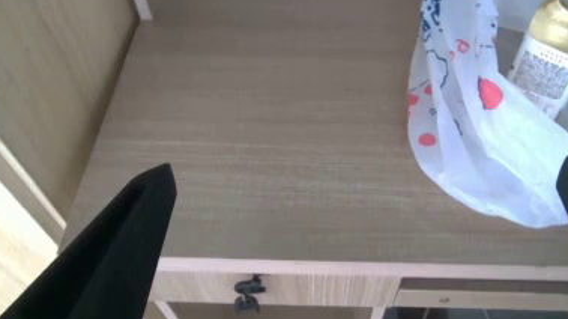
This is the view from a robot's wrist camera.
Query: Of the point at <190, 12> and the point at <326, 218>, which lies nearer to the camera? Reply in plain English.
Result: Depth-wise, of the point at <190, 12> and the point at <326, 218>, the nearer is the point at <326, 218>.
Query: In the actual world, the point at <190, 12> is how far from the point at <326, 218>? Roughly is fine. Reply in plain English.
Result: The point at <326, 218> lies at a distance from the point at <190, 12> of about 35 centimeters.
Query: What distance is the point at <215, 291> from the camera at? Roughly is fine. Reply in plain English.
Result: From where the picture was taken, the point at <215, 291> is about 52 centimeters away.
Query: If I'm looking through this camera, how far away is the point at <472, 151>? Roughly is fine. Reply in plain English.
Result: The camera depth at the point at <472, 151> is 44 centimeters.
